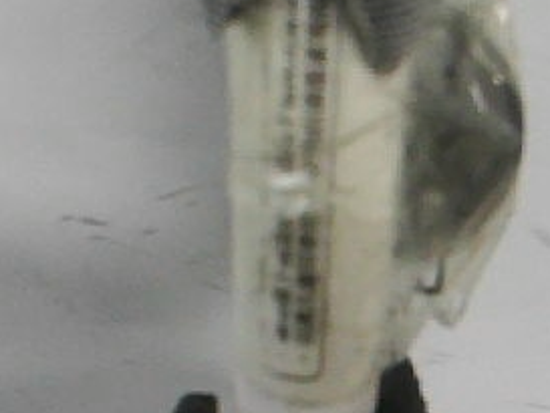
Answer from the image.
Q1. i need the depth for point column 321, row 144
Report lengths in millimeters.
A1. 88

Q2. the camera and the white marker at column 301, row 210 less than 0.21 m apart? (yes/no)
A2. Yes.

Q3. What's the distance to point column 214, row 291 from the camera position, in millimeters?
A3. 160

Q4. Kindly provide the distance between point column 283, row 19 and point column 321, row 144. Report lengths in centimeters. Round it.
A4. 1

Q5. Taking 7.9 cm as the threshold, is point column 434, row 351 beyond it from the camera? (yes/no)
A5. Yes.

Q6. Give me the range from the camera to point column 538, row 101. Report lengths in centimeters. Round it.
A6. 14

